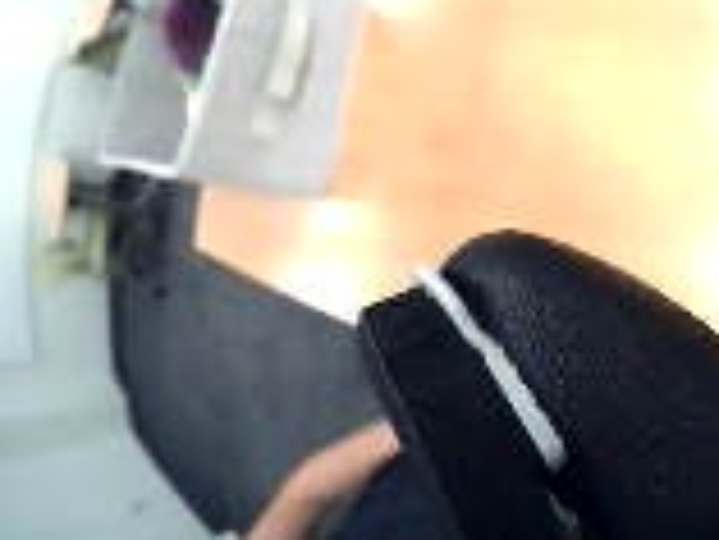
Which of these two is further from the camera: the spot at [611, 102], the spot at [460, 135]?
Answer: spot at [460, 135]
camera to the spot at [473, 29] distance pls
Answer in mm.
Answer: 266
Compared to the spot at [689, 290], how much farther from the lens is the spot at [428, 43], in mm?
Answer: 94
What's the depth of the spot at [373, 107] in this frame, in mm?
Answer: 338
Find the distance between the spot at [473, 125] and the camera. Answer in mm.
Answer: 281
How far is the spot at [473, 125] to the spot at [689, 290], in mm?
Answer: 223
